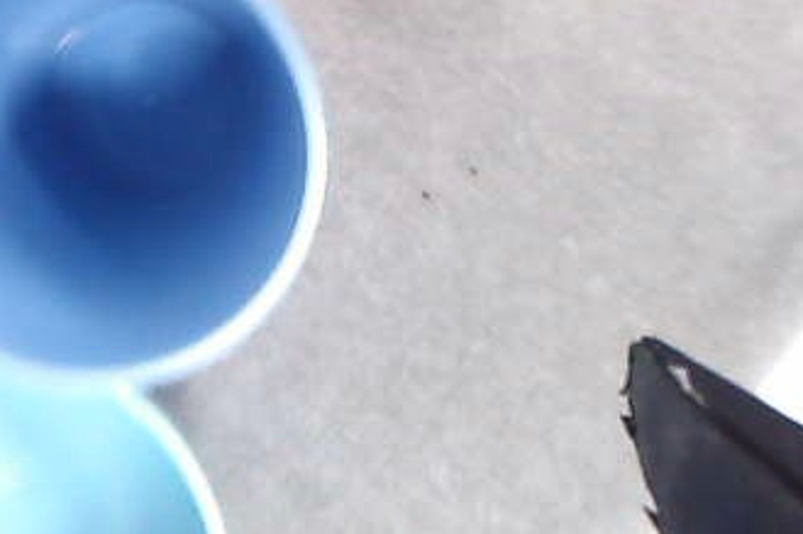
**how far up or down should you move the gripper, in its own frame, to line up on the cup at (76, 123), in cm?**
Down: 3.4 cm.

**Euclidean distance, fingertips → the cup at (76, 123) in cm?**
17.8 cm.

